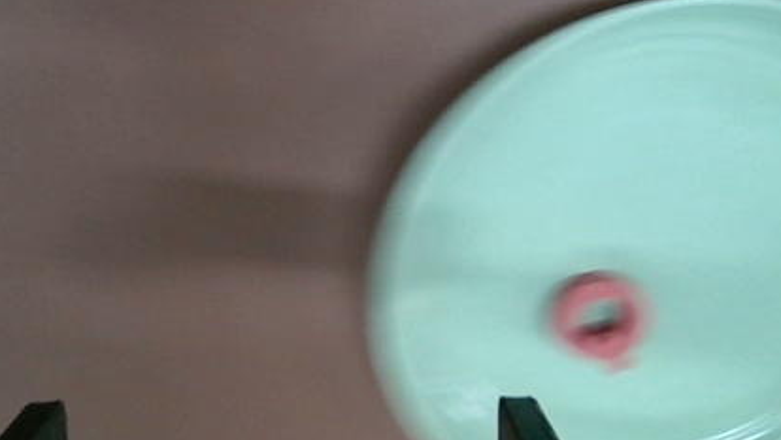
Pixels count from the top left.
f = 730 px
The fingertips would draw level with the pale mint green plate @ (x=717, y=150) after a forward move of 3.2 in.
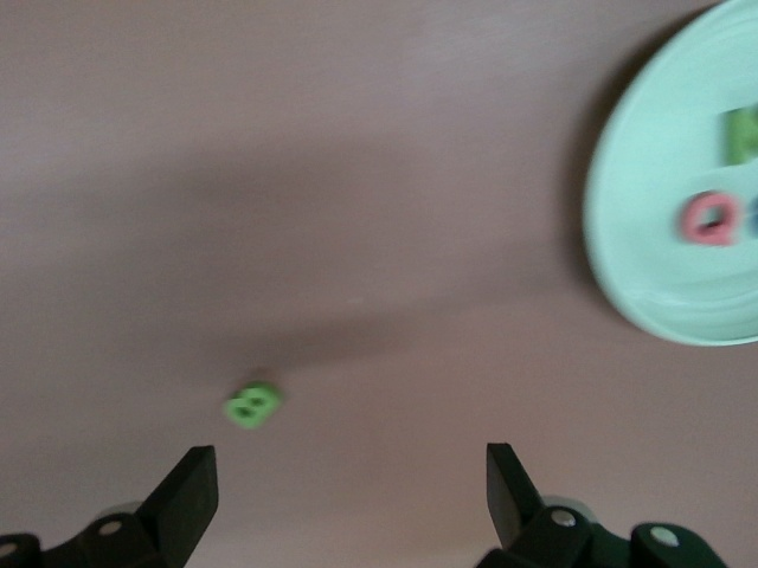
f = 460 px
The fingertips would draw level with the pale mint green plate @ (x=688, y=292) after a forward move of 5.0 in.
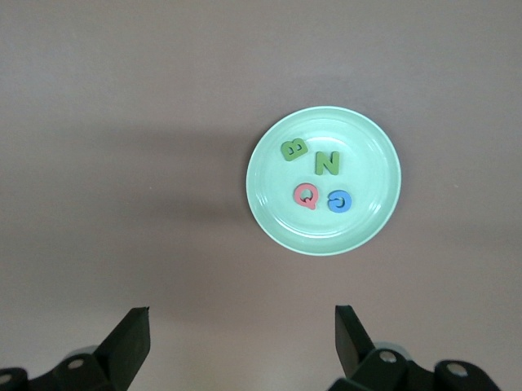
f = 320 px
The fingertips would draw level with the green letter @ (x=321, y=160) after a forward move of 10.1 in.
